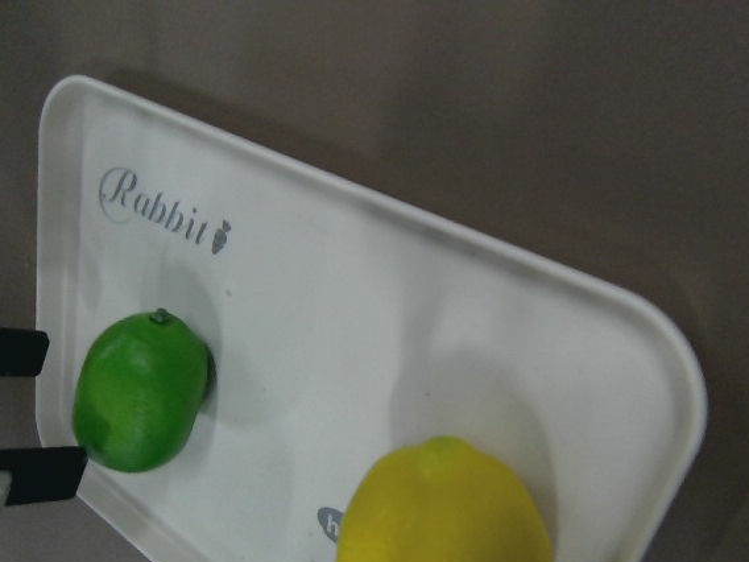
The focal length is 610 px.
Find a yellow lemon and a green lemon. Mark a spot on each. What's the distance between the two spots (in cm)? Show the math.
Yellow lemon: pixel (443, 546), depth ≈ 16.0 cm
Green lemon: pixel (141, 385), depth ≈ 24.8 cm
Difference in the image plane ≈ 12.4 cm
Depth difference = 24.8 − 16.0 = 8.8 cm
Straight-line distance = √(difference in the image plane² + depth difference²) = √(12.4² + 8.8²) = 15.2 cm
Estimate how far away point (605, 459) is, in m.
0.19
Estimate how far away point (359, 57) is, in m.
0.20
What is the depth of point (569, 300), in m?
0.18
